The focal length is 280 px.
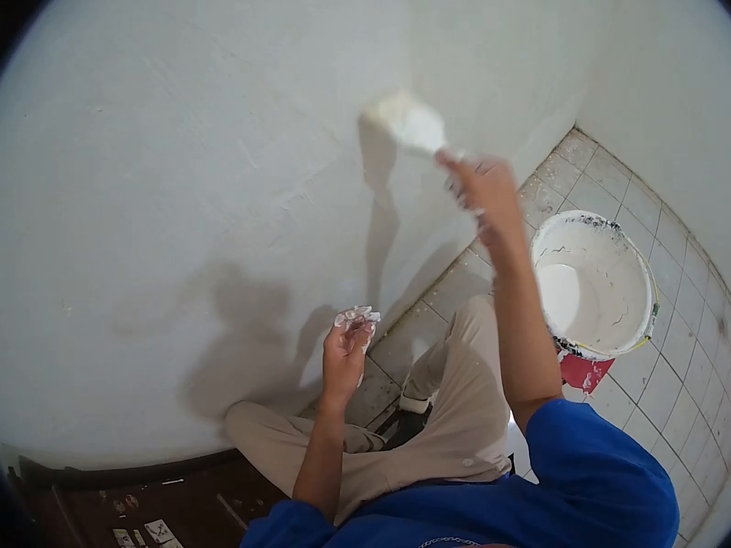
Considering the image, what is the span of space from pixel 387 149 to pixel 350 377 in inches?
12.45

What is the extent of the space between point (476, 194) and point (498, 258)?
0.072 m

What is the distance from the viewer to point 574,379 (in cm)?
47.4

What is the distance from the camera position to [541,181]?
1239 millimetres

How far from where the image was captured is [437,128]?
0.920 ft

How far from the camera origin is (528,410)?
0.285 m

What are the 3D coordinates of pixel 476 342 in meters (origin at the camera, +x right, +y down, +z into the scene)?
(0.200, 0.125, 0.469)

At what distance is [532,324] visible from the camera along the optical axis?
26.5 centimetres

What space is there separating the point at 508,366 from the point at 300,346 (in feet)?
1.447

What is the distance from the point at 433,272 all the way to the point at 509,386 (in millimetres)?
722

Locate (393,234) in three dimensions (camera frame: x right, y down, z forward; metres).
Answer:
(0.057, -0.081, 0.573)

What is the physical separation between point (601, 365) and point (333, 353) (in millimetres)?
620

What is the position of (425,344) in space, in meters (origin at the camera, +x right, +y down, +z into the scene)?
(0.230, 0.273, 1.050)

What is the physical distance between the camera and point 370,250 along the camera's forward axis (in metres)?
0.551

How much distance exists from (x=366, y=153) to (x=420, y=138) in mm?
95

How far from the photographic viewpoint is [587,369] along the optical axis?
0.474 meters

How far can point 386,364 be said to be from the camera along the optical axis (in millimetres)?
1036

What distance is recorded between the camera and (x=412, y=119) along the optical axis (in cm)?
27.3
